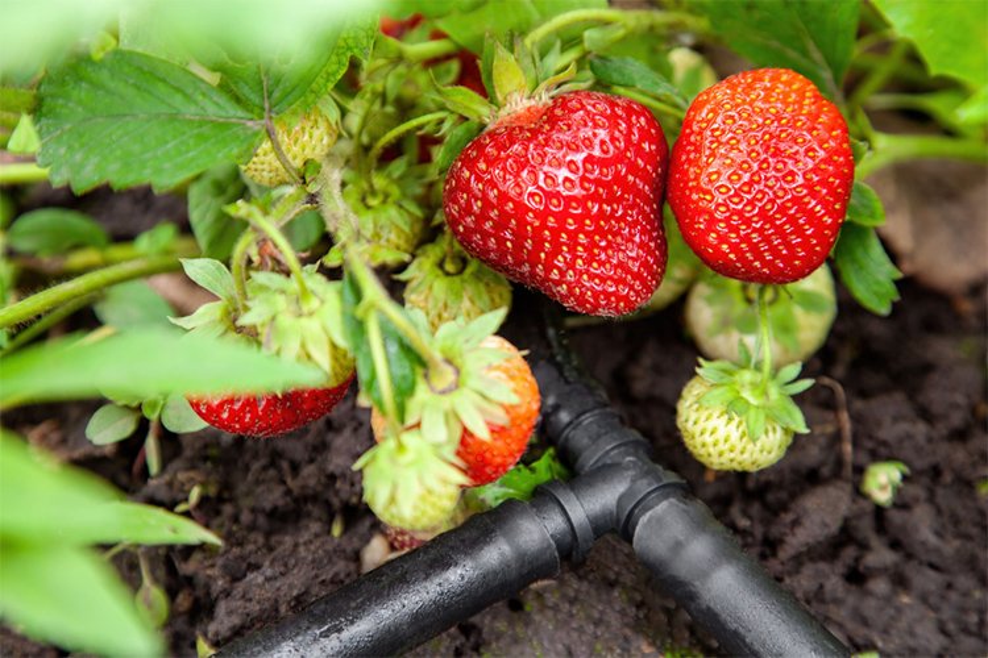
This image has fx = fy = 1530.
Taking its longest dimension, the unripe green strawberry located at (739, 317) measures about 3 cm.
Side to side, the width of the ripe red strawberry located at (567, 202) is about 4 cm.
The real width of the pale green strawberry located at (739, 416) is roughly 2 cm.
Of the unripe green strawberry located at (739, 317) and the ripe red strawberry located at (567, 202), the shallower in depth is the ripe red strawberry.
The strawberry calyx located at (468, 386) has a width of 2 cm.
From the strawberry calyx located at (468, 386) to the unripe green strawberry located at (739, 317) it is 11 cm.
